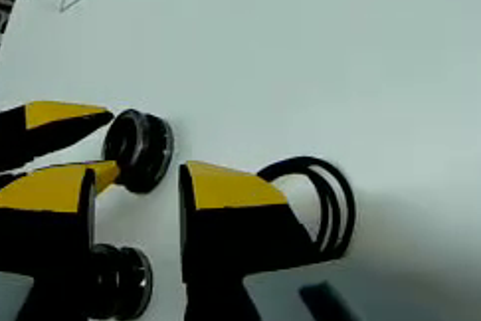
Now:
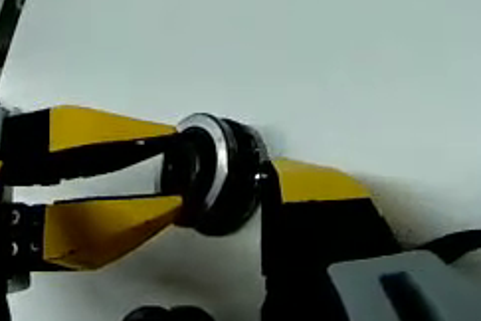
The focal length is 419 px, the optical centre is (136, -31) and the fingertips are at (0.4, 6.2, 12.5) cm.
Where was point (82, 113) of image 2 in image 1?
[49, 105]
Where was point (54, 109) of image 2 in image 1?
[28, 105]
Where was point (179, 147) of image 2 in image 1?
[116, 129]
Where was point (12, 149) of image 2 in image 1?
[0, 132]
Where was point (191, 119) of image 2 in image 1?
[124, 114]
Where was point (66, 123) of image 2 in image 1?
[37, 112]
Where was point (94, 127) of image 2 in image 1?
[57, 112]
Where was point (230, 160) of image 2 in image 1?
[145, 139]
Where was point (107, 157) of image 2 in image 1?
[65, 131]
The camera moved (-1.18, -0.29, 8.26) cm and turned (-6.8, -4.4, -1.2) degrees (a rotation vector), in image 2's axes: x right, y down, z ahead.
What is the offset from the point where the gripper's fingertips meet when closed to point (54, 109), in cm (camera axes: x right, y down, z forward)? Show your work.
Match in image 1: (28, 105)
Lens distortion: too large to triangulate
Estimated depth ~ 15.1 cm
Right of the camera ~ -3.1 cm
Down from the camera ~ 5.3 cm
Offset = (right, down, depth) - fingertips = (-3.1, 5.3, 15.1) - (0.4, 6.2, 12.5) = (-3.5, -0.9, 2.6) cm
Is that point where the fingertips would close? no
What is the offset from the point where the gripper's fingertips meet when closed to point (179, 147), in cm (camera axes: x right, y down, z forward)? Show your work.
Match in image 1: (116, 129)
Lens distortion: significant, but it mostly cancels in the depth
Without the rotation = (116, 129) rotated by (6.8, 4.4, 1.2) degrees = (146, 74)
Shift in y = 74 - 147 = -73 px
Pixels from centre = 74 - (-31) = 105 px
Depth = (focal length * move down - pixels from centre * move ahead) / shift = (419 * (-0.29) - 105 * 8.26) / (-73) = (-121.51 - 867.3) / (-73) = -988.81 / (-73) = 13.5 cm
Right of the camera ~ 1.5 cm
Down from the camera ~ 6.1 cm
Offset = (right, down, depth) - fingertips = (1.5, 6.1, 13.5) - (0.4, 6.2, 12.5) = (1.1, -0.1, 1.0) cm
Is that point where the fingertips would close? maybe
